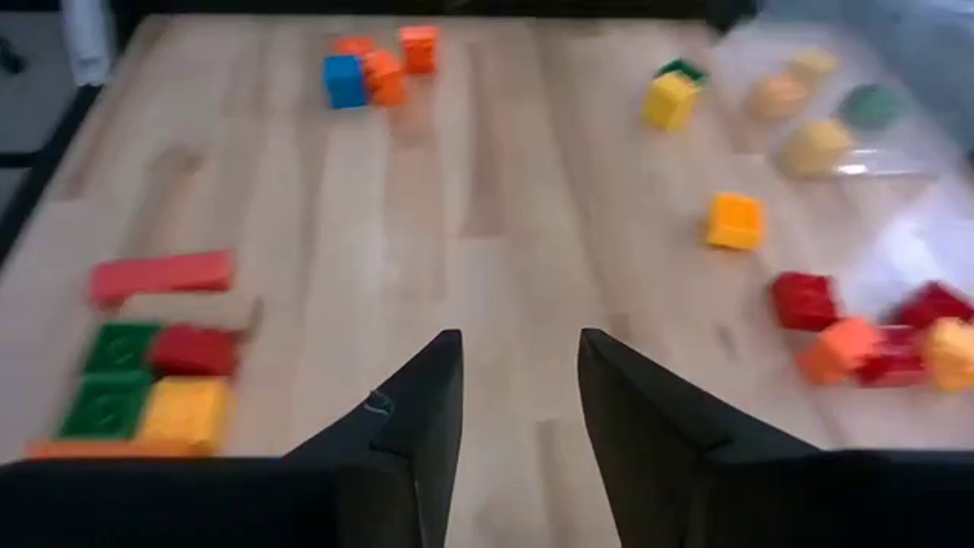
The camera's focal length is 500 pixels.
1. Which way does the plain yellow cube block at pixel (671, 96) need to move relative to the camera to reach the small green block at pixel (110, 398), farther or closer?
Closer
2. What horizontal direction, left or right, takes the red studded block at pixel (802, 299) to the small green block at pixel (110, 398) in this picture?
Left
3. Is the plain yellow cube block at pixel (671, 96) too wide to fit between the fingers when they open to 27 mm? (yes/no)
Yes
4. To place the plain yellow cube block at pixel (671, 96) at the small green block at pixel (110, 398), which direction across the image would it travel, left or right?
Left
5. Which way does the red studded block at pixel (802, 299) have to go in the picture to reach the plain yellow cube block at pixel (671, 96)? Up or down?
Up
